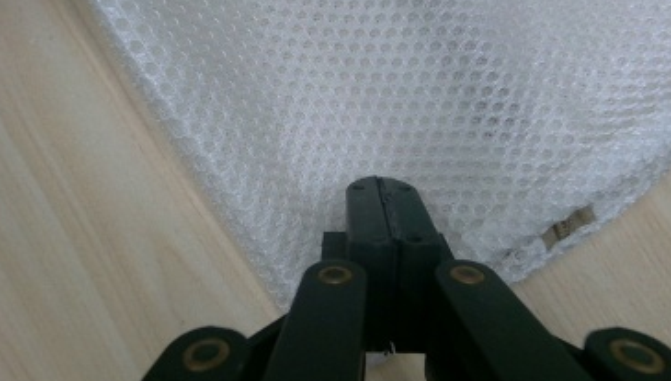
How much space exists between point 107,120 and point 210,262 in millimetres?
52

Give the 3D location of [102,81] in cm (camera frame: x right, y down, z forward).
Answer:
(-6.9, -3.2, 11.9)

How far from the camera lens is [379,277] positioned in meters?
0.07

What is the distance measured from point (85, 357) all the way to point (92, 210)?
4.2cm

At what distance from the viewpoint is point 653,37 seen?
102 mm

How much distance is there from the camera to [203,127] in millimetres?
104

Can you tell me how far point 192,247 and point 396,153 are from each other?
0.06 meters

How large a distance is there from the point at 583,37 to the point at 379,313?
0.09 m

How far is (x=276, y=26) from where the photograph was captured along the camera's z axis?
0.10m

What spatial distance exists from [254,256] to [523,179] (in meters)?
0.07

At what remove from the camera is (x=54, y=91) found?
0.12m

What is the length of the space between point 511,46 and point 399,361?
0.295ft

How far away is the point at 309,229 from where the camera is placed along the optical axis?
0.10m

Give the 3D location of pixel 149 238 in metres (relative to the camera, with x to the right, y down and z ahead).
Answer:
(-0.053, 0.014, 0.116)

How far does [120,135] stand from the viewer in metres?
0.12

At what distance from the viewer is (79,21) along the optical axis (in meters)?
0.12

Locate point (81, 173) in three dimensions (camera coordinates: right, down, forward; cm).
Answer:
(-7.4, -0.5, 11.8)

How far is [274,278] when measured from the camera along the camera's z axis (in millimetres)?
106
